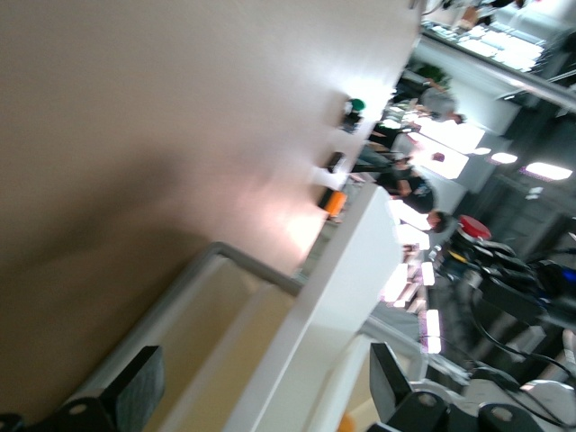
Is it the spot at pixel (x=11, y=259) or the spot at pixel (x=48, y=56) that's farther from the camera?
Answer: the spot at pixel (x=11, y=259)
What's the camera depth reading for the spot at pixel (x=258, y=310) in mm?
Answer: 412 mm
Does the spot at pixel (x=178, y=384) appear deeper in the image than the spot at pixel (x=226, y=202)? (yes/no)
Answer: no
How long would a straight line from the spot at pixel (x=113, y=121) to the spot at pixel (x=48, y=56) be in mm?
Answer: 53 mm
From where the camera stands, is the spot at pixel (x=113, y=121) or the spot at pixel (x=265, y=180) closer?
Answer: the spot at pixel (x=113, y=121)
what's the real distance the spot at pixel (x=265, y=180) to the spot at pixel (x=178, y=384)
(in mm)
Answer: 293 mm
